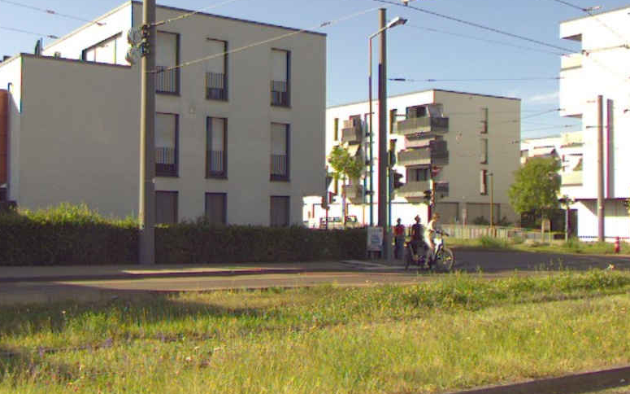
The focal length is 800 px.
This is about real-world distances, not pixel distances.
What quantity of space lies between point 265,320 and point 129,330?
2.07 meters

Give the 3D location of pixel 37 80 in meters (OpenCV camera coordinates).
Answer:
(-9.34, -3.78, 25.86)

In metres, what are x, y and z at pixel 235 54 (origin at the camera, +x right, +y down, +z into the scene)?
(-3.20, -5.41, 31.60)

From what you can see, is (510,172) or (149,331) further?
(510,172)

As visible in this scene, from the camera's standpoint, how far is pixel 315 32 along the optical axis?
34541mm

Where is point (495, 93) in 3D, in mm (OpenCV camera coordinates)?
(17310, -9878, 84159)

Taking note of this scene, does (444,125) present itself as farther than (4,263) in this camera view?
Yes

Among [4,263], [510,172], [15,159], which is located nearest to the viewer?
[4,263]

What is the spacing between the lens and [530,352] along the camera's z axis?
780 cm

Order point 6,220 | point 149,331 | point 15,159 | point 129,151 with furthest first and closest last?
point 129,151 → point 15,159 → point 6,220 → point 149,331

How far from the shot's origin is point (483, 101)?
8310 cm

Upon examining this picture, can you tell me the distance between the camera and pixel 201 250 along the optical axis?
84.6ft

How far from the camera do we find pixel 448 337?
8732mm

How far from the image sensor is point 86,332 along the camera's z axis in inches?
366

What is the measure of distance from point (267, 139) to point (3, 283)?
1876cm

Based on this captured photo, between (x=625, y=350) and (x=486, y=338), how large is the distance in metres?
1.25

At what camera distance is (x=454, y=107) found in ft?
264

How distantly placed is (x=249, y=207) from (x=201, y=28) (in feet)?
23.2

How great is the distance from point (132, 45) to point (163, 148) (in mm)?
3837

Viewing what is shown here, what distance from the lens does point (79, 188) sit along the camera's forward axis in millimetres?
26881

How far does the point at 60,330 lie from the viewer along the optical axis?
9382 mm

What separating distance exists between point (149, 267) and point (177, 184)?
889 centimetres
